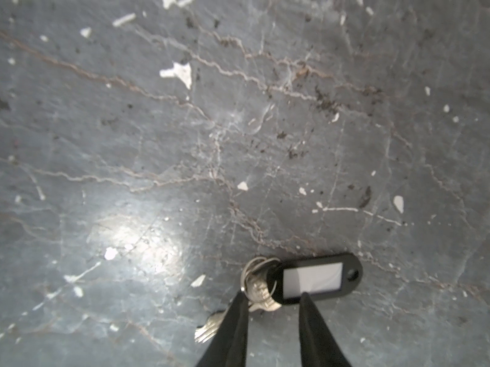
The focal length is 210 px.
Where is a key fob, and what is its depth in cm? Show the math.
Position in the image: (328, 277)
Edge pixels: (268, 285), (362, 273)
Size in pixels = sqrt((362 - 268)**2 + (285 - 273)**2) = 95 px
True size ~ 4.9 cm
Distance from the camera = focal length * true size / size in pixels = 210 * 4.9 / 95 = 10.8 cm
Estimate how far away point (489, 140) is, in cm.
10.4
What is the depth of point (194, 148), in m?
0.081
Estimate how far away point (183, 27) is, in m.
0.073
